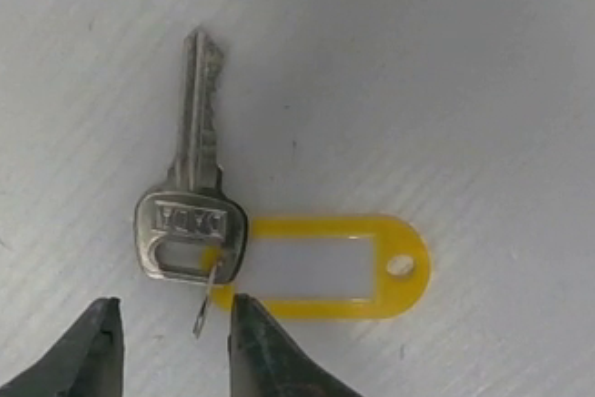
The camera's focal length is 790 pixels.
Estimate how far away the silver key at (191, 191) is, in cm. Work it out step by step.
Physical span: about 5.2 cm
Opposite edges: (191, 35), (191, 281)
Span in the image = 281 - 35 = 246 px
Distance from the camera = focal length * physical span / span in the image = 790 * 5.2 / 246 = 16.7 cm
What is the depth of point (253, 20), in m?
0.159
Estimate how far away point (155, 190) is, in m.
0.170
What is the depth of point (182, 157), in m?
0.166
